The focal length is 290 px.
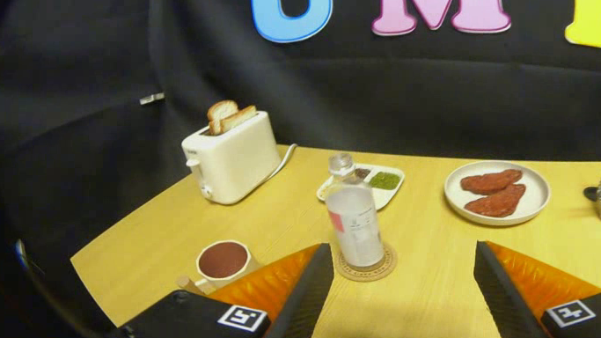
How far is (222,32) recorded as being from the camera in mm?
874

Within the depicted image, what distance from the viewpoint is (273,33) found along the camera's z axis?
2.554ft

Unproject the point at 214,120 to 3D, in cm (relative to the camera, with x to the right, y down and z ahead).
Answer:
(-20.6, -11.8, 64.4)

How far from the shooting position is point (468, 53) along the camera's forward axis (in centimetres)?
54.2

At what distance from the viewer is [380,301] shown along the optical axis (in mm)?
322

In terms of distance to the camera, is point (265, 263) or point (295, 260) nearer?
point (295, 260)

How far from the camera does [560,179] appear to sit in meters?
0.407

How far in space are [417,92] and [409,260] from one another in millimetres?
498

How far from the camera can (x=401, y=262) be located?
1.215 feet

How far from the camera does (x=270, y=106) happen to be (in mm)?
921

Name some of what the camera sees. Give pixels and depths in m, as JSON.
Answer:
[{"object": "coaster", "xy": [367, 266], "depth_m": 0.367}, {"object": "bottle", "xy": [355, 216], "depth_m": 0.321}]

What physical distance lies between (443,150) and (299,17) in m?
0.597

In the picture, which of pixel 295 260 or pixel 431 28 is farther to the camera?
pixel 431 28

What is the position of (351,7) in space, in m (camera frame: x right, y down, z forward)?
(0.100, -0.471, 0.627)

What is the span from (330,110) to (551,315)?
0.805 metres

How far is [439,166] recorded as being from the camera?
1.906 ft

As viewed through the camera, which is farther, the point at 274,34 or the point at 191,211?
the point at 274,34

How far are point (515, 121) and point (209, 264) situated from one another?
743 millimetres
